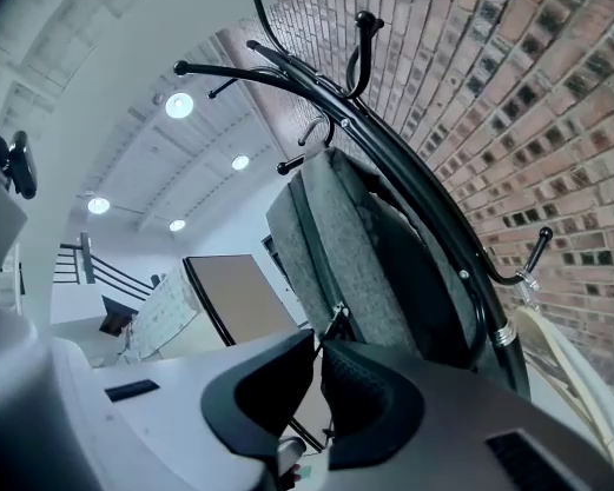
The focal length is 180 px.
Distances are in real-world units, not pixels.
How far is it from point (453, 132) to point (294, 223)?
2.240 ft

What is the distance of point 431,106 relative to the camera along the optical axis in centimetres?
42.9

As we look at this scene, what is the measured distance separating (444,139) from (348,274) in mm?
719

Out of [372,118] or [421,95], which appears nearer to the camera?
[372,118]

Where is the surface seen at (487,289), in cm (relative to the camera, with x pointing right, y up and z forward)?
(21.3, -5.3, 14.9)

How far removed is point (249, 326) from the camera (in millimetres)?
1268

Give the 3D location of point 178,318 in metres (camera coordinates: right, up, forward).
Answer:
(-0.913, -0.509, 1.079)

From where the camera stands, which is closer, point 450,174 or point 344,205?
point 344,205

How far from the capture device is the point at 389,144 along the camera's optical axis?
0.183 meters

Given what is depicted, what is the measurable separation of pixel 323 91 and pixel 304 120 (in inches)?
72.09

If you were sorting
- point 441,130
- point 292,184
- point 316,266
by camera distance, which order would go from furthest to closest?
point 441,130 > point 292,184 > point 316,266

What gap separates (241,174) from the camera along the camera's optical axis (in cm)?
492.7

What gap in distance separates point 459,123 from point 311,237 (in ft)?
2.176

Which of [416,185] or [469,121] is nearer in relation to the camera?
[416,185]

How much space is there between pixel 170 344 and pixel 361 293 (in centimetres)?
164.6

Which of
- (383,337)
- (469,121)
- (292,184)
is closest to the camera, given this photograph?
(383,337)

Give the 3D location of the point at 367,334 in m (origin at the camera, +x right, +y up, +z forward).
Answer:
(0.033, -0.051, 0.092)

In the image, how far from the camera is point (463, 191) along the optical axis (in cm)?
53.3

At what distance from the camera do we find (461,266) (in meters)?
0.158

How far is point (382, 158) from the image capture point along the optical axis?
0.187m

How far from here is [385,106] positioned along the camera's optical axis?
2.046 ft

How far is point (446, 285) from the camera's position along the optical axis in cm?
13.7

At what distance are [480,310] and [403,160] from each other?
197 mm
